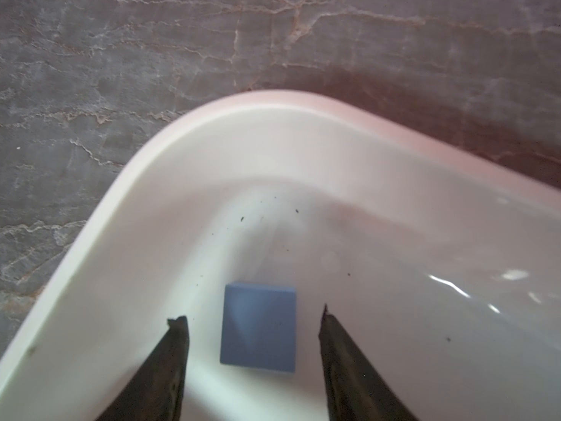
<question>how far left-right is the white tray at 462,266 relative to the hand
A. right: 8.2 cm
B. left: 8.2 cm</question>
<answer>A. right: 8.2 cm</answer>
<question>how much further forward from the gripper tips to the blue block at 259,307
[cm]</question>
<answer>1.0 cm</answer>
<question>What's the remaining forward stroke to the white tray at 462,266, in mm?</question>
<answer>15 mm</answer>
